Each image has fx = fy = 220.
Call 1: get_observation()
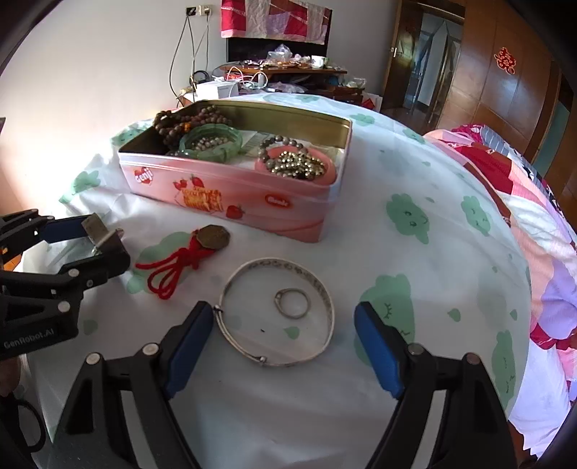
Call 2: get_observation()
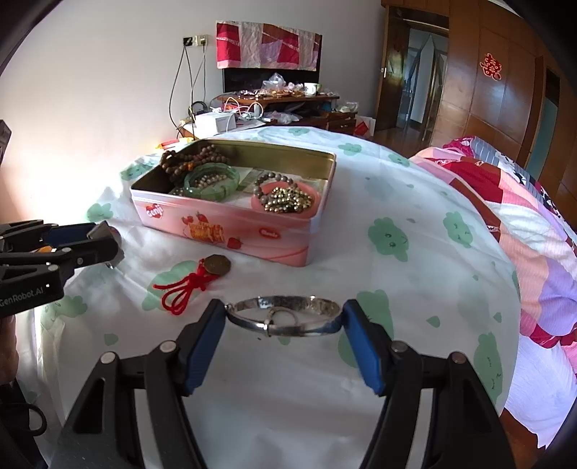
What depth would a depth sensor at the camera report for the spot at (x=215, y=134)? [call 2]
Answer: about 101.0cm
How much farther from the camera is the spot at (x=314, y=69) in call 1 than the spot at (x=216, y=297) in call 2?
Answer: 94.0cm
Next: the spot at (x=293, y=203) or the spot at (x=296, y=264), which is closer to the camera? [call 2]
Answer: the spot at (x=296, y=264)
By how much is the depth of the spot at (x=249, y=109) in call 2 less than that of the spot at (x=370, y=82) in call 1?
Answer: 86.3cm
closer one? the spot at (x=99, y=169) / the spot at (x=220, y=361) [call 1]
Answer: the spot at (x=220, y=361)
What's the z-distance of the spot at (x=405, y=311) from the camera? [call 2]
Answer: about 15.0cm
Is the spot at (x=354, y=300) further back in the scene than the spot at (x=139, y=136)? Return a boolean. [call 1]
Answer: false
